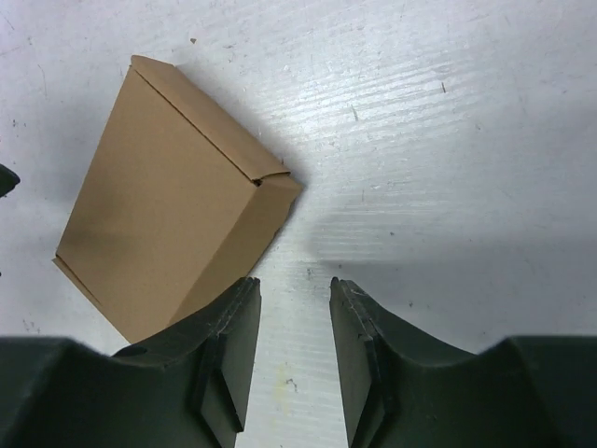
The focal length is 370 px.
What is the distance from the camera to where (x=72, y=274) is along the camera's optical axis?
0.687ft

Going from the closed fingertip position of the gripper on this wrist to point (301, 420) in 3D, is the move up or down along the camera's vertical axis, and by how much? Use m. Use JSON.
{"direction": "down", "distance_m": 0.087}

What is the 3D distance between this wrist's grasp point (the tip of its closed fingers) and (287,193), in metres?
0.03

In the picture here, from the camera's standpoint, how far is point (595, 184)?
0.387 feet

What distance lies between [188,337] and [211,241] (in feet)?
0.27

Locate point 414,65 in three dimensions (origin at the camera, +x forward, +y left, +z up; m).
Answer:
(0.134, -0.043, 0.057)

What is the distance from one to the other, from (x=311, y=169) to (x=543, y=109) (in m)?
0.09

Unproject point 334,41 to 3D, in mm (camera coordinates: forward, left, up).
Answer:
(144, -15, 71)

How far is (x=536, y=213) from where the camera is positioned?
5.01 inches

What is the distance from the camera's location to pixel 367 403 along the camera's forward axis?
0.07m

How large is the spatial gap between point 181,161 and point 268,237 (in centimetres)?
5.1

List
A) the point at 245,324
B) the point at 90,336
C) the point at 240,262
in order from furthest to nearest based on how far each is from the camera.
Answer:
the point at 90,336
the point at 240,262
the point at 245,324

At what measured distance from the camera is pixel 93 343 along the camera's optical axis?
0.27 meters

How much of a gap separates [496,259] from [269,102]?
0.11 meters

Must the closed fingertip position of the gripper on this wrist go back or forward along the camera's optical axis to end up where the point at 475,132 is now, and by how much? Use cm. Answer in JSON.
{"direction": "back", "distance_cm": 1.9}

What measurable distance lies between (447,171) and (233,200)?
8.3cm

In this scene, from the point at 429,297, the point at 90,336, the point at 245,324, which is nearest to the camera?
the point at 245,324

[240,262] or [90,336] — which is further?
[90,336]

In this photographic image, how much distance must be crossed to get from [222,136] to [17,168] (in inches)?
7.87

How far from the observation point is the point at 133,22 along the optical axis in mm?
185

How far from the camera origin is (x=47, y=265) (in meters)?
0.27

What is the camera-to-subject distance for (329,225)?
0.534ft

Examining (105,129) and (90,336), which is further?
(90,336)

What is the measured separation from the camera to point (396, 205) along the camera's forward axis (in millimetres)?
148

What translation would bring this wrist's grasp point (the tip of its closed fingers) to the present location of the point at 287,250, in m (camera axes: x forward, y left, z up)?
(0.026, 0.001, 0.006)

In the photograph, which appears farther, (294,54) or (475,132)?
(294,54)

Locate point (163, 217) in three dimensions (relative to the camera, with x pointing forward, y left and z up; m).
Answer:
(0.168, 0.061, 0.002)
